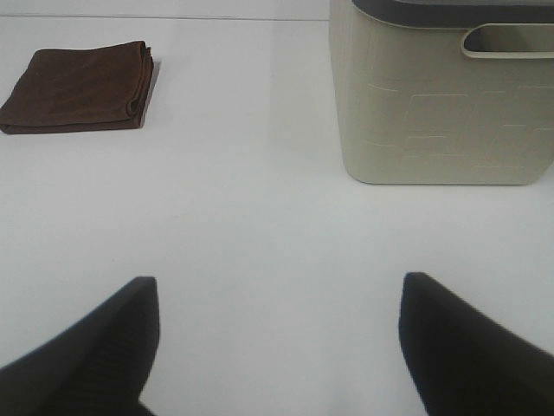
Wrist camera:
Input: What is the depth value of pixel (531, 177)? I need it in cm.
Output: Approximately 42.7 centimeters.
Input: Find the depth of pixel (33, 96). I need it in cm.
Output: Approximately 53.9 centimeters.
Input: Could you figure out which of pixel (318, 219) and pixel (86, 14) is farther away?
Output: Pixel (86, 14).
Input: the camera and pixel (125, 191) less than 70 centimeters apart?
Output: Yes.
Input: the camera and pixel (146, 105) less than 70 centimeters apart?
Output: Yes.
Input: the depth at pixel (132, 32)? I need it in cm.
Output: Approximately 66.6 centimeters.
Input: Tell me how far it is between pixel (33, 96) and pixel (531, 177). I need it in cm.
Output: Approximately 56.9 centimeters.
